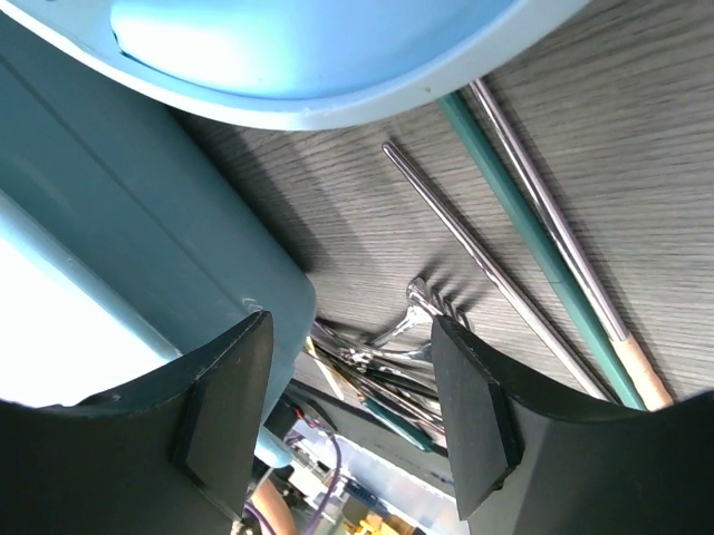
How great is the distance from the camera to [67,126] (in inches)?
6.02

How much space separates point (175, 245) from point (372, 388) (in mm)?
186

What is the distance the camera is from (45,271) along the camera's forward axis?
13.2 centimetres

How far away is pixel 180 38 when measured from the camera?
9.2 centimetres

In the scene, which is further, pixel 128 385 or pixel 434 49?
pixel 128 385

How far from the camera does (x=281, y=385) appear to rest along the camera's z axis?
0.667 ft

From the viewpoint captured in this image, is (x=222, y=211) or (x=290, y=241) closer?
(x=222, y=211)

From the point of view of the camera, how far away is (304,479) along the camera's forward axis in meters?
1.54

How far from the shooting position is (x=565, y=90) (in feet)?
0.31

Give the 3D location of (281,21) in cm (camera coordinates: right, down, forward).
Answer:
(-1.4, -4.4, 7.7)

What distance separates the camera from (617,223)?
111 mm

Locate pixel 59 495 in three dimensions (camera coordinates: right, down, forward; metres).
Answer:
(-0.034, 0.026, 0.049)

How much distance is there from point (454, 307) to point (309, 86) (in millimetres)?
128

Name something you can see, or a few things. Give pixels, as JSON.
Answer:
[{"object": "silver fork", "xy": [428, 307]}]

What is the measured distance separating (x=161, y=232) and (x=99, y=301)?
40 mm

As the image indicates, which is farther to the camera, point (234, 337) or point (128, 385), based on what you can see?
point (234, 337)

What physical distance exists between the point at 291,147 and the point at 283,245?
8.6cm

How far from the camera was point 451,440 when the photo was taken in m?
0.12
